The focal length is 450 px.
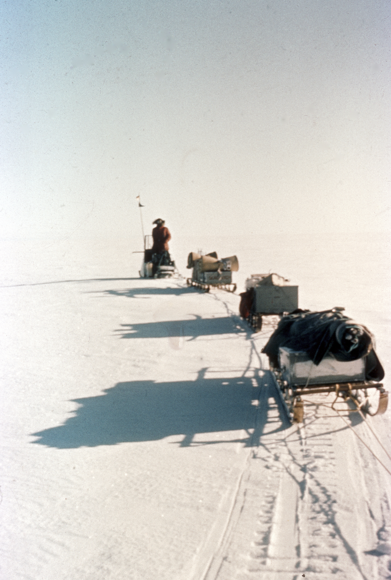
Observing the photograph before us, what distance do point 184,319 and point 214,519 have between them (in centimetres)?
1019

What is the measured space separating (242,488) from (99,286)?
63.1 feet

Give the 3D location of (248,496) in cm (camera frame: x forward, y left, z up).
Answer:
(526, -62, -242)

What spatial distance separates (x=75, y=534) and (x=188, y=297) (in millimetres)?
14726

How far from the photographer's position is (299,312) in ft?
28.5

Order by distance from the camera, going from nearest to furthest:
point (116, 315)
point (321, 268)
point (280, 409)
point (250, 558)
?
point (250, 558)
point (280, 409)
point (116, 315)
point (321, 268)

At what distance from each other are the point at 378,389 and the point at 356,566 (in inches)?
135

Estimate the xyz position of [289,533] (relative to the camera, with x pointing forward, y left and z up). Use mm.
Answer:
(4578, -960, -2478)

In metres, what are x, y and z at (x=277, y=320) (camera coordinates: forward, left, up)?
(14.98, -2.74, -1.02)

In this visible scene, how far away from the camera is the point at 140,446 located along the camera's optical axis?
6.54 metres

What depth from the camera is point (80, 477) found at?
580 centimetres

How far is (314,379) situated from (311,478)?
5.68ft

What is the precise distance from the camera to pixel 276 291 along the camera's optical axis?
42.4ft

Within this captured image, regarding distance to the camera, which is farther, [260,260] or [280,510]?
[260,260]

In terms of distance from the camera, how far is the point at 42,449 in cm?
653

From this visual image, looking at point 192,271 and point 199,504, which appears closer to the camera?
point 199,504

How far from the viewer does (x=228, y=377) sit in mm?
9273

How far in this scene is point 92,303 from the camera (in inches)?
720

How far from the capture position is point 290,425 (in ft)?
23.0

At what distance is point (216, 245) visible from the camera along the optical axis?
64.4 meters

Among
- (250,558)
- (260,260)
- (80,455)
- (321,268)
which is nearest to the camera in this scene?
(250,558)

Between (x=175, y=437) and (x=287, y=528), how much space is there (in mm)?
2484
